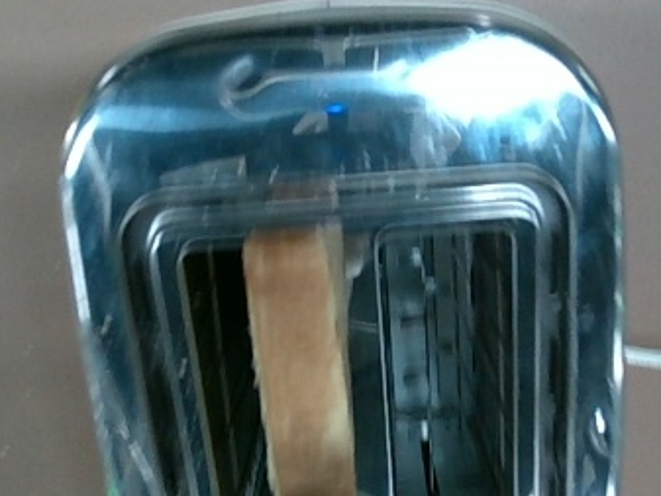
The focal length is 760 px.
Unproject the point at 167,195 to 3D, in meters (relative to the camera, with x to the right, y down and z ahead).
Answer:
(-0.041, -0.013, 0.199)

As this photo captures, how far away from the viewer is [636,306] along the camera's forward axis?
39.4cm

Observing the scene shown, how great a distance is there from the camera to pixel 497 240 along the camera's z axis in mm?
212

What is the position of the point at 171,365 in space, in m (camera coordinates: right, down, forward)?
(-0.044, 0.033, 0.215)

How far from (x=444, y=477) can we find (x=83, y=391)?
20.7 cm

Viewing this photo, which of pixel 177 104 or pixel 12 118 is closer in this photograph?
pixel 177 104

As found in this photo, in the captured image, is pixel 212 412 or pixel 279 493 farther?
pixel 212 412

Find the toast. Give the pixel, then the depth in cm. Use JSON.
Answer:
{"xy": [305, 436], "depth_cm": 19.7}

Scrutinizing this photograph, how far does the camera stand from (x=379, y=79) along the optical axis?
0.195 meters

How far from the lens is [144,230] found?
0.662 feet

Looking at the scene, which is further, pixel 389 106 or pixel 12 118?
pixel 12 118

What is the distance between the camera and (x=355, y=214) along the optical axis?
199 mm

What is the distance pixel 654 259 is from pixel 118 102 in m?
0.296

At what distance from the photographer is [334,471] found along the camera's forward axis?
0.201 metres

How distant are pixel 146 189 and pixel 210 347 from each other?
51 millimetres

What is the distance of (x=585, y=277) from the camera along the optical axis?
20.6 cm

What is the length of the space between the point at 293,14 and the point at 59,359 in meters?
0.282

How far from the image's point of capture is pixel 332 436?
0.198 meters
